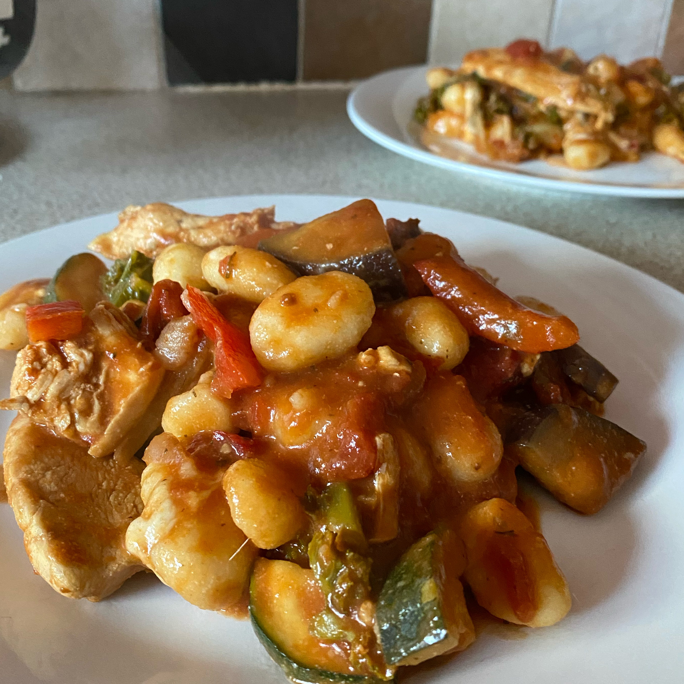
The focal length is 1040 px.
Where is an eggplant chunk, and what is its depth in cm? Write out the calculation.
Location: (343, 249)
Endpoints: (261, 241), (398, 263)
Span in the image = √((398 - 261)² + (263 - 241)²) = 139 px
True span ≈ 3.7 cm
Distance = focal length × true span / span in the image = 1040 × 3.7 / 139 = 27.7 cm
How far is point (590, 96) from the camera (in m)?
0.449
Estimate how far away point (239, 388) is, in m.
0.253
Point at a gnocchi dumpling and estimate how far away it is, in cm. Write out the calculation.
Location: (512, 565)
Endpoints: (474, 507), (548, 624)
Span in the image = √((548 - 474)² + (624 - 507)²) = 138 px
True span ≈ 3.2 cm
Distance = focal length × true span / span in the image = 1040 × 3.2 / 138 = 24.1 cm
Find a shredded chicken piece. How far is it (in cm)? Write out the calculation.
Location: (183, 228)
Endpoints: (88, 245), (295, 224)
Span in the image = √((295 - 88)² + (245 - 224)²) = 208 px
True span ≈ 6.5 cm
Distance = focal length × true span / span in the image = 1040 × 6.5 / 208 = 32.5 cm
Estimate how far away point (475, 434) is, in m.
0.251
